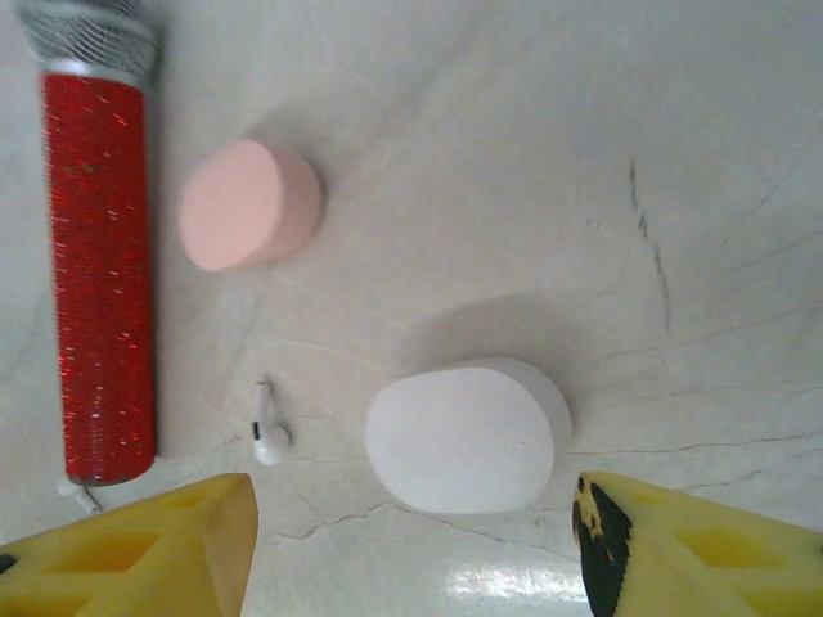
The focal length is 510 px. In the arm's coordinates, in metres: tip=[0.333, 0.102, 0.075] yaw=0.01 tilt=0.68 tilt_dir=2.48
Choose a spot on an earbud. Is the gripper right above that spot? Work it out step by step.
Earbud: pixel (268, 431)
Going straight down, the gripper lands at: (502, 438)
Offset right in the image ≈ -0.106 m
Offset up in the image ≈ -0.019 m
Image right, in the arm's axes = (cos(yaw), sin(yaw)) = (cos(0.01), sin(0.01)) = (1.000, 0.010)
Image up, in the arm's axes = (-sin(yaw), cos(yaw)) = (-0.010, 1.000)
Move = offset right × image right + offset up × image up = -0.106 × (1.000, 0.010) + (-0.019) × (-0.010, 1.000) = (-0.106, -0.020) m
Target = tip + move = (0.333, 0.102) + (-0.106, -0.020) = (0.227, 0.082) m
Distance to move = √((-0.106)² + (-0.020)²) = 0.108 m
Lined up (within 0.02 m)? 0.108 ≥ 0.02, so no
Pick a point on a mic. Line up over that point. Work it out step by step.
Mic: pixel (97, 257)
Going straight down, the gripper lands at: (502, 438)
Offset right in the image ≈ -0.186 m
Offset up in the image ≈ 0.053 m
Image right, in the arm's axes = (cos(yaw), sin(yaw)) = (cos(0.01), sin(0.01)) = (1.000, 0.010)
Image up, in the arm's axes = (-sin(yaw), cos(yaw)) = (-0.010, 1.000)
Move = offset right × image right + offset up × image up = -0.186 × (1.000, 0.010) + 0.053 × (-0.010, 1.000) = (-0.187, 0.051) m
Target = tip + move = (0.333, 0.102) + (-0.187, 0.051) = (0.146, 0.153) m
Distance to move = √((-0.187)² + 0.051²) = 0.194 m
Lined up to begin with (within 0.02 m)? 0.194 ≥ 0.02, so no
